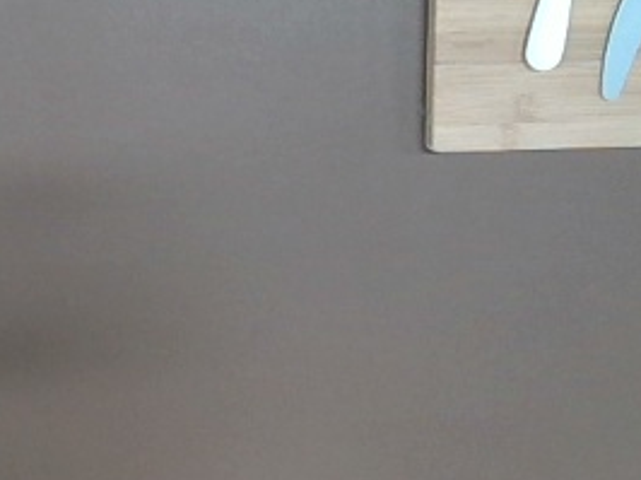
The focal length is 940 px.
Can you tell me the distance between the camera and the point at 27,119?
0.570 metres

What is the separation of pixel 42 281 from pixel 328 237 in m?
0.190

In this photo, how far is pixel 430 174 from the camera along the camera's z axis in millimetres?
624

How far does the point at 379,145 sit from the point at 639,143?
16.4 cm

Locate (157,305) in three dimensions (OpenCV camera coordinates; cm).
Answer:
(-10.8, 4.3, 60.9)

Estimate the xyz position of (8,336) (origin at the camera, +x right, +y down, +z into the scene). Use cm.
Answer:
(-20.6, 6.4, 59.4)

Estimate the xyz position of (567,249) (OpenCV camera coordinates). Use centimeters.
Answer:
(15.9, 0.7, 65.0)

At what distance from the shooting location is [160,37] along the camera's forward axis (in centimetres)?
57.5

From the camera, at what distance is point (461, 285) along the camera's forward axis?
25.30 inches

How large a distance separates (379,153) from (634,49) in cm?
16.6

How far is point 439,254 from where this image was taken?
0.636 meters

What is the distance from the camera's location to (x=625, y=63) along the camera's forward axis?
61.9 cm

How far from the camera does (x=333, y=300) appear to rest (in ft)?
2.064

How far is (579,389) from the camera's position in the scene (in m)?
0.672

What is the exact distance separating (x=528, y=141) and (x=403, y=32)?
0.344ft

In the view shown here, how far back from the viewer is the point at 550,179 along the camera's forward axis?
63.8 centimetres

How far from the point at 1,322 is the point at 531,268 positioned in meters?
0.352

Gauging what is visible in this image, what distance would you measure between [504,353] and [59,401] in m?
0.302
